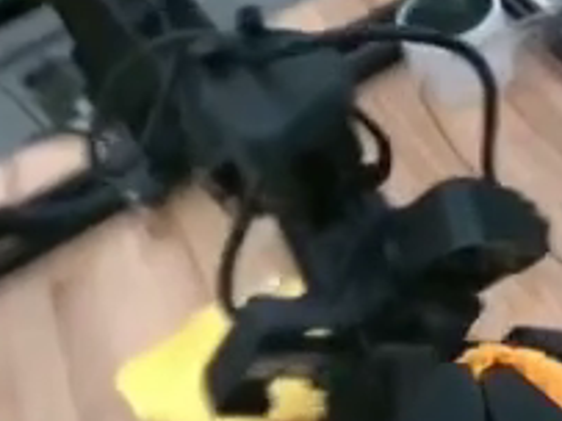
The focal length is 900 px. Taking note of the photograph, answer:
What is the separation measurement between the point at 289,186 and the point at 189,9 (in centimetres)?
14.6

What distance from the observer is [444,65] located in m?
0.813

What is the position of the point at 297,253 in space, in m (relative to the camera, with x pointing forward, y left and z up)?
(0.431, -0.010, -0.021)

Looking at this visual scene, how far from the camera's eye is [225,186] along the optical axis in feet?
1.498

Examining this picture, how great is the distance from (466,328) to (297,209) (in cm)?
9.4

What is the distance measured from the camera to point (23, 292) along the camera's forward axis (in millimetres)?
891

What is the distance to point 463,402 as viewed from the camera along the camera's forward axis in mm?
90

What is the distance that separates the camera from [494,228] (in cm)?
36.1

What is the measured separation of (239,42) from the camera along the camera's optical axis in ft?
1.319

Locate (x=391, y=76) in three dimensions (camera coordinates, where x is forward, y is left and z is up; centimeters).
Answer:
(91.1, -11.5, 13.6)

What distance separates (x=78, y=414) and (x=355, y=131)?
1.512 ft

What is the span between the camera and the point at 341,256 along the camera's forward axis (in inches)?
15.83

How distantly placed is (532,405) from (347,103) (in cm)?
29.8

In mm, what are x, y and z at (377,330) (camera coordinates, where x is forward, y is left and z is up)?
(361, -40, -49)

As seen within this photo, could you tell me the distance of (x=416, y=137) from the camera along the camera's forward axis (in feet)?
2.744

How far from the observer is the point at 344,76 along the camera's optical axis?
0.379m
